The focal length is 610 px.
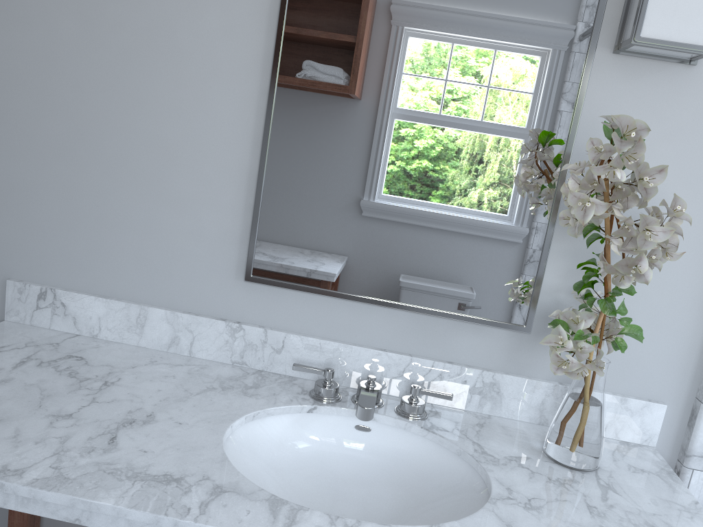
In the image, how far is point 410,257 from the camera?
1.43 metres

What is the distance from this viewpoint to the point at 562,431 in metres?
1.29

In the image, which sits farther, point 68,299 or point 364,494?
point 68,299

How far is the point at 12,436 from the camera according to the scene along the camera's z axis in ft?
3.50

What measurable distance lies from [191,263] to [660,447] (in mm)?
1230

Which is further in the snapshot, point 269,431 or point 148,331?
point 148,331

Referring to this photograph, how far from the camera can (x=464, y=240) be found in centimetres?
141

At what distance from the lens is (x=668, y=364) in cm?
143

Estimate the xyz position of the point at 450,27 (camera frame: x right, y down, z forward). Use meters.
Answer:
(0.22, -0.51, 1.33)

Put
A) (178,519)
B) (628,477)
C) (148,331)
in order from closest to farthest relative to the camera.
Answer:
(178,519) < (628,477) < (148,331)

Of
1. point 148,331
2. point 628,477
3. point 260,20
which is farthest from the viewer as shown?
point 148,331

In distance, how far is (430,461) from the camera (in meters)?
1.34

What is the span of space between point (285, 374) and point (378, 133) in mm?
631

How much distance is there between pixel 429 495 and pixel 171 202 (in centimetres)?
90

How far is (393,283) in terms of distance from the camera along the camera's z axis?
1442 millimetres

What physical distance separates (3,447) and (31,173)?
0.75 metres

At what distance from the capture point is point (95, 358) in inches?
56.6

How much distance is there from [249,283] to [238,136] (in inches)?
14.0

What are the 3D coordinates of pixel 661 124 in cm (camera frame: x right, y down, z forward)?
(68, -31, 134)

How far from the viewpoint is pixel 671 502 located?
1208 mm

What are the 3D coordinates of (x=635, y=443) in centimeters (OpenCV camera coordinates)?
(68, 43, 146)

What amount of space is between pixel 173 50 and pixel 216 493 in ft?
3.26

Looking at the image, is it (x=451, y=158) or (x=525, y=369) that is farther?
(x=525, y=369)
